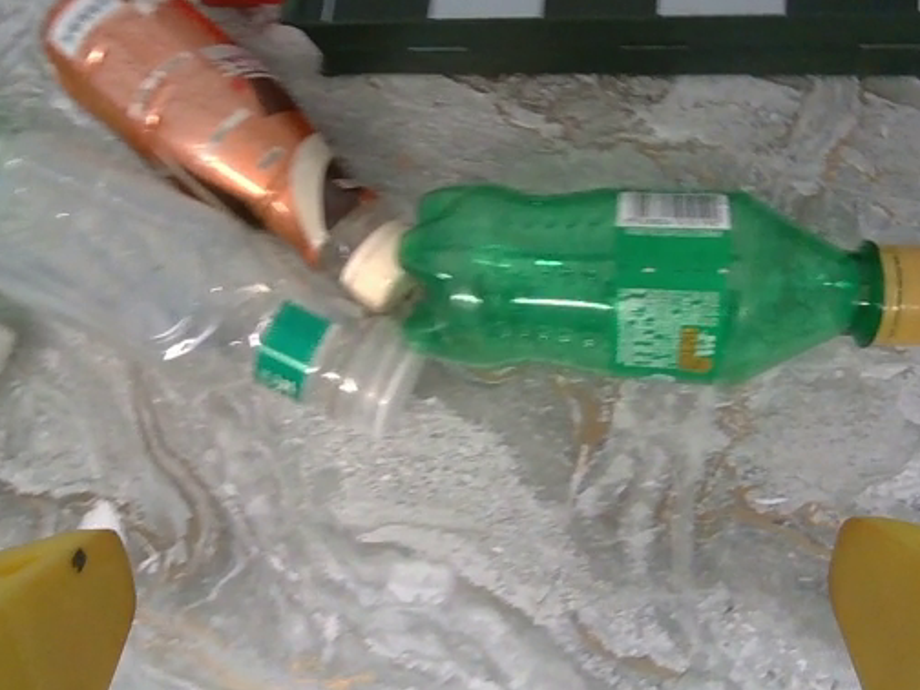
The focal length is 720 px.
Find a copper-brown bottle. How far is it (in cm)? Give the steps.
Pixel: (145, 61)
Opposite edges: (195, 189), (280, 87)
Size in the image = √((280 − 195)² + (189 − 87)²) = 133 px
Physical size ≈ 4.9 cm
Depth = focal length × physical size ÷ size in the image = 720 × 4.9 ÷ 133 = 26.5 cm
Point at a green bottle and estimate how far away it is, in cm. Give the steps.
Pixel: (692, 287)
Opposite edges: (671, 377), (675, 193)
Size in the image = √((675 − 671)² + (377 − 193)²) = 184 px
Physical size ≈ 5.5 cm
Depth = focal length × physical size ÷ size in the image = 720 × 5.5 ÷ 184 = 21.5 cm
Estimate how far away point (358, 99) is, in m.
0.300
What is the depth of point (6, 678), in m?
0.071
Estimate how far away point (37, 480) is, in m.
0.294
